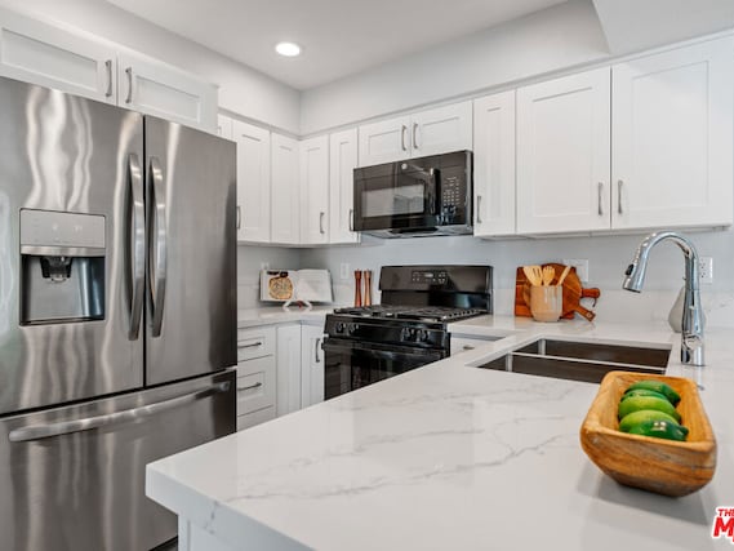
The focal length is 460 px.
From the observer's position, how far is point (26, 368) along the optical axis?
1.44m

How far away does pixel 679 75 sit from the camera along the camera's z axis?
1999mm

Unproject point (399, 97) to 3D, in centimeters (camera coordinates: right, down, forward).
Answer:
(20, -109, 281)

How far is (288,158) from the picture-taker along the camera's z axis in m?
3.17

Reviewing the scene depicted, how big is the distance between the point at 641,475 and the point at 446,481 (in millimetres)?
214

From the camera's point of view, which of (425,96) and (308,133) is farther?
(308,133)

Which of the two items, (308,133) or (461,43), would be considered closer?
(461,43)

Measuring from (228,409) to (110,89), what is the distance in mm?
1491

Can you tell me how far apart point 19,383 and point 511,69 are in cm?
253

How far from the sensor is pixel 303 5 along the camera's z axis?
2.23 metres

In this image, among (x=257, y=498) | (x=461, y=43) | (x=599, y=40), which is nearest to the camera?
(x=257, y=498)

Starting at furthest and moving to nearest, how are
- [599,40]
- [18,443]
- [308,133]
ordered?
1. [308,133]
2. [599,40]
3. [18,443]

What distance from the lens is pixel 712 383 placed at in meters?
1.05

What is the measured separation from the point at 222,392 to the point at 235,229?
0.74 m

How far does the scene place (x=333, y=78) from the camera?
9.99 ft

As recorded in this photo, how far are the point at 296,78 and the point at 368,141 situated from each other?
67 centimetres

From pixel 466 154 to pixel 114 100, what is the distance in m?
1.72

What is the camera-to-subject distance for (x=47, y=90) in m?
1.50

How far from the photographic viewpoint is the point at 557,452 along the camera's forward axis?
66 centimetres

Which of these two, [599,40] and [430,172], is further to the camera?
[430,172]

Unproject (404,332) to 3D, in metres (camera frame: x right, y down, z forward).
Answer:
(0.19, 0.29, 2.32)

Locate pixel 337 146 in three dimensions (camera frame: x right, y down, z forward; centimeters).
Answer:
(-20, -87, 308)

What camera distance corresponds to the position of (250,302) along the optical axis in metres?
3.18
